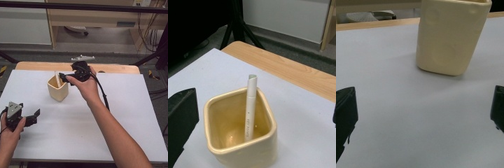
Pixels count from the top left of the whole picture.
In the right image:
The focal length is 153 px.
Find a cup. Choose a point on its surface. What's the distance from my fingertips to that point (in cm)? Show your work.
Where the fingertips would meet: pixel (420, 94), depth ≈ 11.4 cm
Cup: pixel (451, 34), depth ≈ 19.6 cm
Ahead = object depth − fingertip depth = 19.6 − 11.4 = 8.2 cm
Right of the fingertips ≈ 4.7 cm
Down from the fingertips ≈ -7.1 cm
Total distance = √(ahead² + right² + down²) = √(8.2² + 4.7² + (-7.1)²) = 11.8 cm
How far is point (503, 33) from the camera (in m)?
0.381
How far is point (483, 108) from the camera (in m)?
0.201
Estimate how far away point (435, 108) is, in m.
0.197
